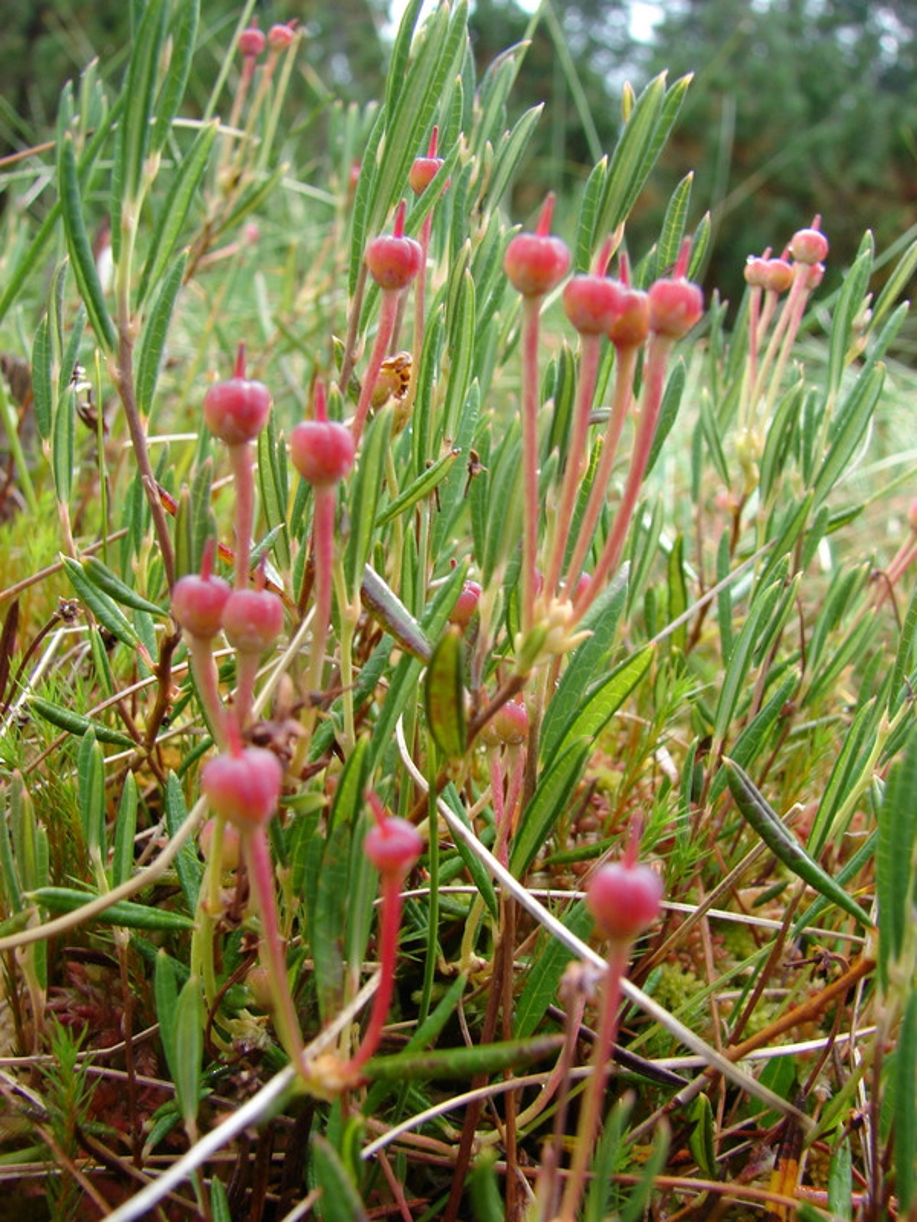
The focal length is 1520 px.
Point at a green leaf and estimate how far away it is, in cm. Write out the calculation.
Location: (83, 248)
Opposite edges: (64, 136), (107, 352)
Span in pixels = sqrt((107 - 64)^2 + (352 - 136)^2) = 220 px
True span: about 2.1 cm
Depth = focal length * true span / span in pixels = 1520 * 2.1 / 220 = 14.5 cm
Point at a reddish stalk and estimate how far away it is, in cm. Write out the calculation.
Location: (531, 459)
Opposite edges: (524, 633), (531, 297)
Span in pixels = sqrt((531 - 524)^2 + (633 - 297)^2) = 336 px
True span: about 2.6 cm
Depth = focal length * true span / span in pixels = 1520 * 2.6 / 336 = 11.8 cm
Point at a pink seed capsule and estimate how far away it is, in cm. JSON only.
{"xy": [537, 258], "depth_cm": 11.3}
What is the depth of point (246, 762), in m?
0.105
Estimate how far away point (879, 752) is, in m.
0.150
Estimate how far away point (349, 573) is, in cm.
13.3
